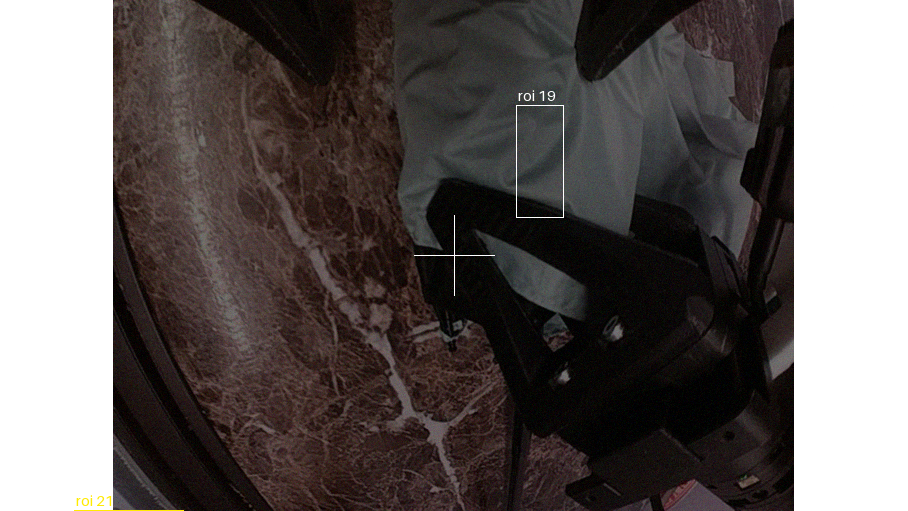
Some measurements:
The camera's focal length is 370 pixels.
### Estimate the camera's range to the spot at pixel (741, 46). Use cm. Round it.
23 cm

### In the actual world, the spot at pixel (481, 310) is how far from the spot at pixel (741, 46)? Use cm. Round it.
35 cm

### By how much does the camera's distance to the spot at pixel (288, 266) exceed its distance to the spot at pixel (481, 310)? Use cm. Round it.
3 cm

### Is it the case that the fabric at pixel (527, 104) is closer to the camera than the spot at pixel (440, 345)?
Yes

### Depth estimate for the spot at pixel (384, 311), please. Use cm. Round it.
16 cm

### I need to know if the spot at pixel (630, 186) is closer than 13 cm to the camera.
Yes

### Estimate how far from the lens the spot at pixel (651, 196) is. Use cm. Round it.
14 cm

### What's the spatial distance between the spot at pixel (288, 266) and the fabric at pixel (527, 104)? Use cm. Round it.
11 cm

